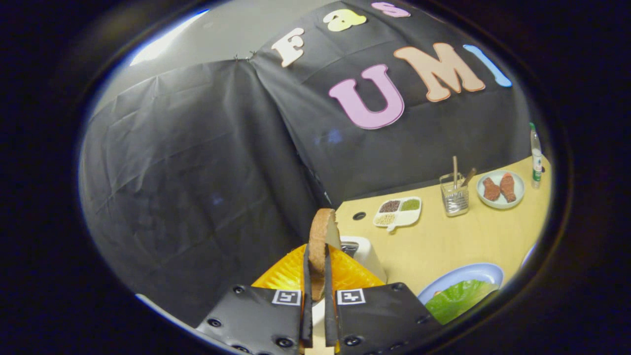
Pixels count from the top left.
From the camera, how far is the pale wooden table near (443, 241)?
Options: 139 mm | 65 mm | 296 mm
296 mm
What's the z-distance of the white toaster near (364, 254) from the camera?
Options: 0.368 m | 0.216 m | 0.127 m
0.216 m
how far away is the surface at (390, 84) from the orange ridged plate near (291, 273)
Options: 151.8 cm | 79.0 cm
79.0 cm
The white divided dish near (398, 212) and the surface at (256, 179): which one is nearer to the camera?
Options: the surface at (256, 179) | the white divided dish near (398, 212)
the white divided dish near (398, 212)
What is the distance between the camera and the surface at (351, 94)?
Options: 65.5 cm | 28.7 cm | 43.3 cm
65.5 cm
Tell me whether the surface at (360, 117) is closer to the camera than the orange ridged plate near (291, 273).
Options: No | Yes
No
